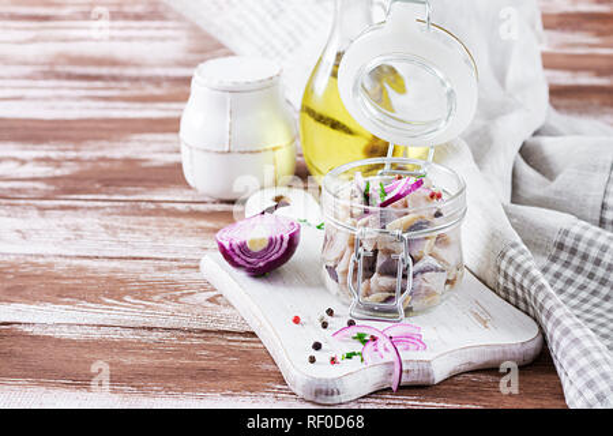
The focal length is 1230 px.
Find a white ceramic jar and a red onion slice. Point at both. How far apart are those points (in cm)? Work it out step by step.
White ceramic jar: at (237, 128), depth ≈ 95.9 cm
Red onion slice: at (259, 243), depth ≈ 85.9 cm
Offset across the image ≈ 9.0 cm
Depth offset = 95.9 − 85.9 = 10.0 cm
Straight-line distance = √(offset across the image² + depth offset²) = √(9.0² + 10.0²) = 13.5 cm
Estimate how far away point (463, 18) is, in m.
1.030
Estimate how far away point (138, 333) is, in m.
0.819
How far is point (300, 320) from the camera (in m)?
0.815
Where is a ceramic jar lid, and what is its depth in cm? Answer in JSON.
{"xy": [237, 74], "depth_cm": 96.7}
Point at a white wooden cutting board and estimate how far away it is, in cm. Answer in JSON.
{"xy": [307, 297], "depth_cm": 84.4}
